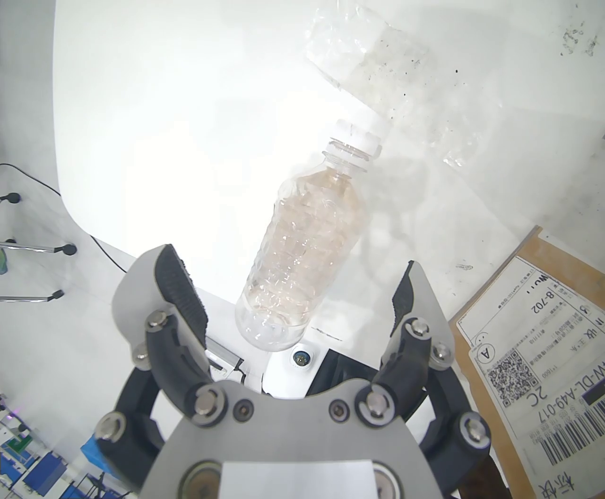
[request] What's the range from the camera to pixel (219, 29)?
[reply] 0.156 m
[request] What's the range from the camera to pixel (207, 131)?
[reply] 0.189 m
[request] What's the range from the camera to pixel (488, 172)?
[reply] 0.155 m
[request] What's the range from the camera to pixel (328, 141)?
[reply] 0.172 m
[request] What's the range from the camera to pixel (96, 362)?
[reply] 1.509 m
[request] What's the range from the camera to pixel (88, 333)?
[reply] 1.431 m
